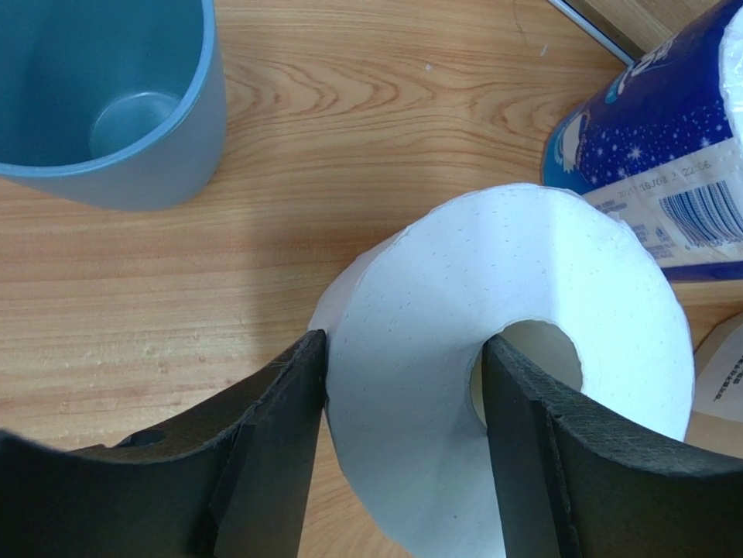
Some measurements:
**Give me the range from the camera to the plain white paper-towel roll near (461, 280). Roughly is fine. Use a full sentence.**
Looking through the camera, the plain white paper-towel roll is about 134 mm away.

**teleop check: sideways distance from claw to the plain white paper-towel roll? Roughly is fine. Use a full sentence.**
Relative to the jaws, the side-to-side position of the plain white paper-towel roll is 15 mm right.

